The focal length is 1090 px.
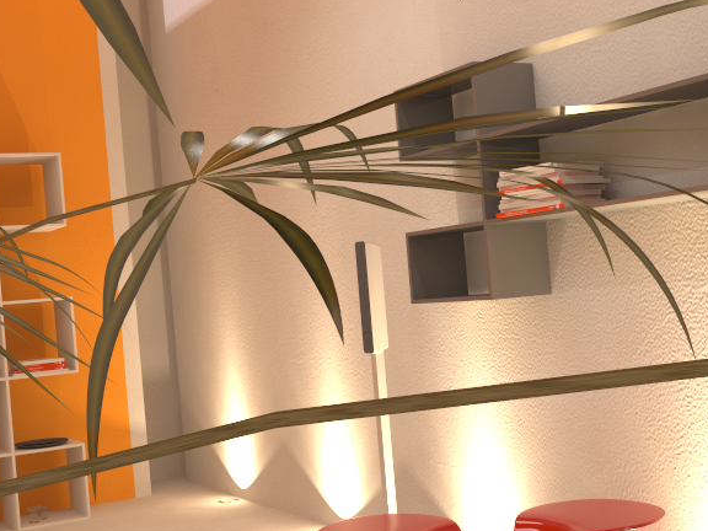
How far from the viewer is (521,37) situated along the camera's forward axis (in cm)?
380

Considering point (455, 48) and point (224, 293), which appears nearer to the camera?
point (455, 48)

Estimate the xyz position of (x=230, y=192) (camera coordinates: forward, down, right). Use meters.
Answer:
(1.03, -0.07, -0.12)

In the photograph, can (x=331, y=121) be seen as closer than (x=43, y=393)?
Yes

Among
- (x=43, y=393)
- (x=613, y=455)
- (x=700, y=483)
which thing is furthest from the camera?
(x=43, y=393)

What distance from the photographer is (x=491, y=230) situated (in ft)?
11.9

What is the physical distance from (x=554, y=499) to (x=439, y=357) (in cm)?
79

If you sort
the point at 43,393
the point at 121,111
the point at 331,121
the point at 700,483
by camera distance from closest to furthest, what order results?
the point at 331,121 → the point at 700,483 → the point at 43,393 → the point at 121,111

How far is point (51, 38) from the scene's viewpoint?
20.6ft

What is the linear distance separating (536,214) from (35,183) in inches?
145

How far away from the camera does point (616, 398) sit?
3.51 metres

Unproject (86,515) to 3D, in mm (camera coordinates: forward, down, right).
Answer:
(5845, 1363, -1456)

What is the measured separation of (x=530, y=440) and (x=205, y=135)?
310 cm

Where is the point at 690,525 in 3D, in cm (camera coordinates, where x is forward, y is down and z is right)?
(327, 77, 100)

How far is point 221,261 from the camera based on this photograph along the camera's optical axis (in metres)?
6.16

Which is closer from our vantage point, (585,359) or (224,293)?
(585,359)

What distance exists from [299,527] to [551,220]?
2268mm

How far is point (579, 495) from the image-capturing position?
3685 mm

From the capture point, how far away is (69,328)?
19.3 ft

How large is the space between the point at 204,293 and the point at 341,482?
69.2 inches

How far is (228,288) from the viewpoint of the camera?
20.0 ft

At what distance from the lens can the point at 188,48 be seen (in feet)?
20.9

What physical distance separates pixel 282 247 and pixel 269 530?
1.39 m
